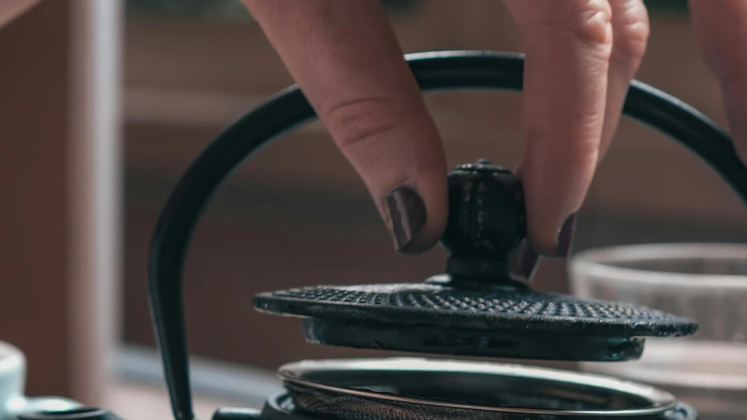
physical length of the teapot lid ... 0.087 metres.
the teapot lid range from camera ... 0.434 metres.
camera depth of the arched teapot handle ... 0.494 metres.
